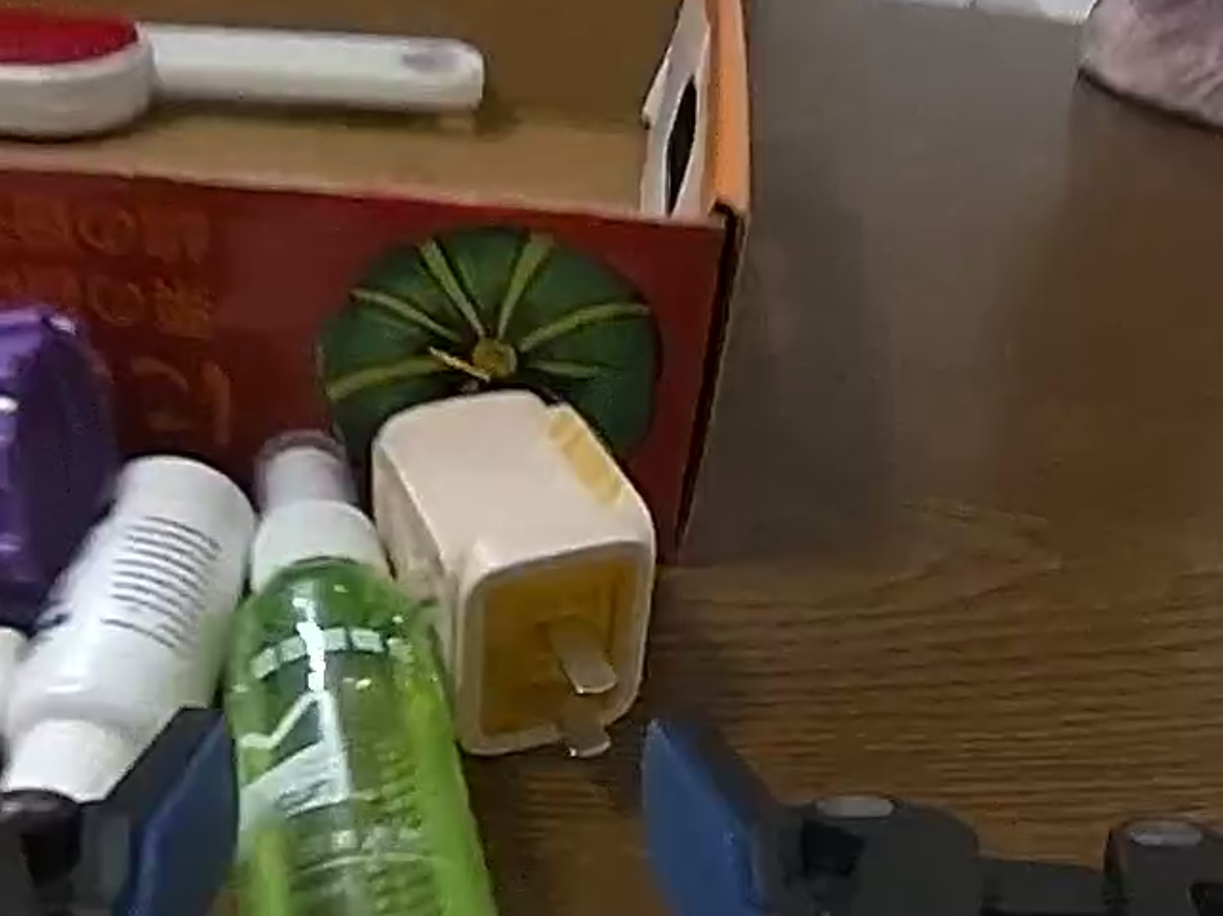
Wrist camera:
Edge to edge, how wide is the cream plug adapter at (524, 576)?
About 3.4 centimeters

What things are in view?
A cardboard box, a red and white brush, a plug adapter, a green bottle, a white bottle, a shiny purple item and gripper jaws on a wooden table.

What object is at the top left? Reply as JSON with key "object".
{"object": "white-handled brush with a red pad"}

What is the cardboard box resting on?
The wooden table

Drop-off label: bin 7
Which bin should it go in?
Bin 7

